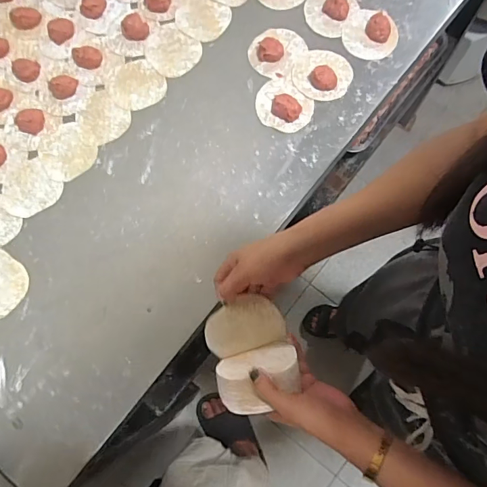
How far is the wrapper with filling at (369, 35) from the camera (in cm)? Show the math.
Edges: (341, 35), (398, 35)
Actual span ≈ 8.4 cm
Apparent span = 398 − 341 = 57 px
Focal length ≈ 420 px
Depth = focal length × actual span ÷ apparent span = 420 × 8.4 ÷ 57 = 61.9 cm
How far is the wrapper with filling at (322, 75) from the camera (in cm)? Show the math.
Edges: (290, 75), (353, 75)
Actual span ≈ 8.9 cm
Apparent span = 353 − 290 = 63 px
Depth = focal length × actual span ÷ apparent span = 420 × 8.9 ÷ 63 = 59.3 cm
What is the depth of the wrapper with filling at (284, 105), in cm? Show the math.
Edges: (254, 105), (314, 105)
Actual span ≈ 8.3 cm
Apparent span = 314 − 254 = 60 px
Depth = focal length × actual span ÷ apparent span = 420 × 8.3 ÷ 60 = 58.1 cm
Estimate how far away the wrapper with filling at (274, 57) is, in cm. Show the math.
Edges: (293, 31), (257, 73)
Actual span ≈ 7.9 cm
Apparent span = √((293 − 257)² + (73 − 31)²) = 55 px
Depth = focal length × actual span ÷ apparent span = 420 × 7.9 ÷ 55 = 60.3 cm
